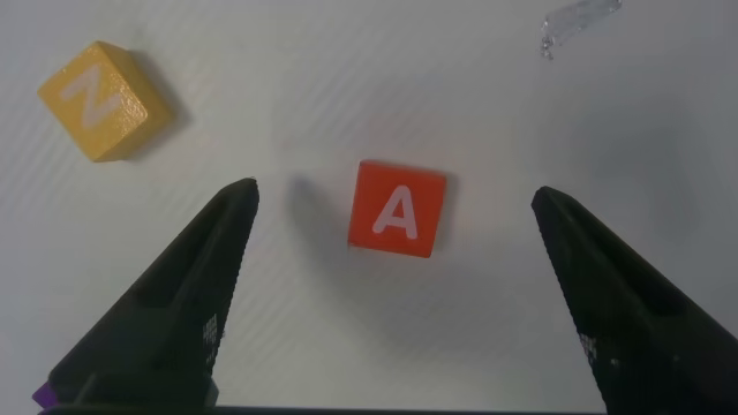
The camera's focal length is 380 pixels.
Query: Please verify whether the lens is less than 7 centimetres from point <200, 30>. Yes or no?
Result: no
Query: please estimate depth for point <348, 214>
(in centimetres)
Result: 14.6 centimetres
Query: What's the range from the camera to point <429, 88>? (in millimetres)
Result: 135 millimetres
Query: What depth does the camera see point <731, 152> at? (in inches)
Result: 5.3 inches
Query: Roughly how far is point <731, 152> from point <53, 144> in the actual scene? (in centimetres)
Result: 25.6 centimetres
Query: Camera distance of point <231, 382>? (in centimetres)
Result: 16.3 centimetres
